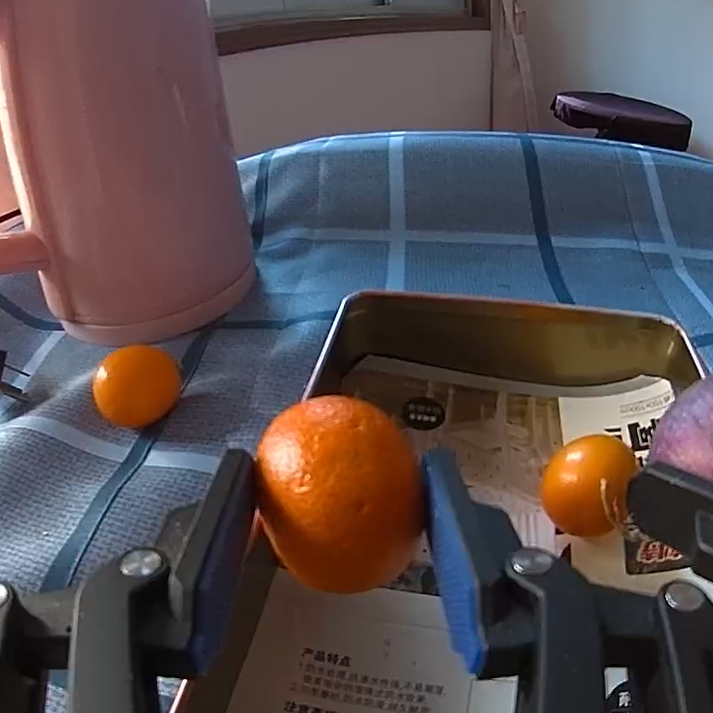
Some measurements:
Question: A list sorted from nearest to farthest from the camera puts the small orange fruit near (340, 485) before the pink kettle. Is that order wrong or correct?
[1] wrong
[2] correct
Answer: 2

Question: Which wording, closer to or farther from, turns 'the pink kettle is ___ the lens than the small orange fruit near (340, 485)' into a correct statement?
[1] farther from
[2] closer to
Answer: 1

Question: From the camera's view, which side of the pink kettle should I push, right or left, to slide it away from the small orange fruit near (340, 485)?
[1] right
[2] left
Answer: 1

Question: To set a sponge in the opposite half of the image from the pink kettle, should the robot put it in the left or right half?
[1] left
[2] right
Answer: 2

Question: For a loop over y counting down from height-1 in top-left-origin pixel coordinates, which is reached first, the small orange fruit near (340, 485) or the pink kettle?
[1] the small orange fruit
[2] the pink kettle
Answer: 1

